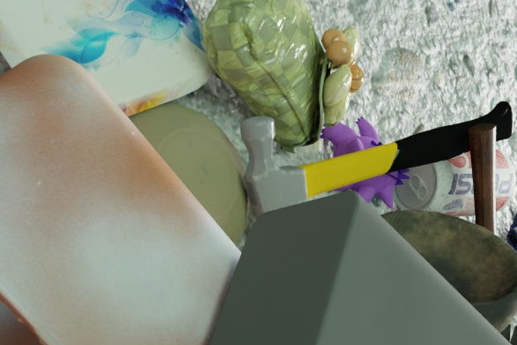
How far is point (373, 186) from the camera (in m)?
0.793
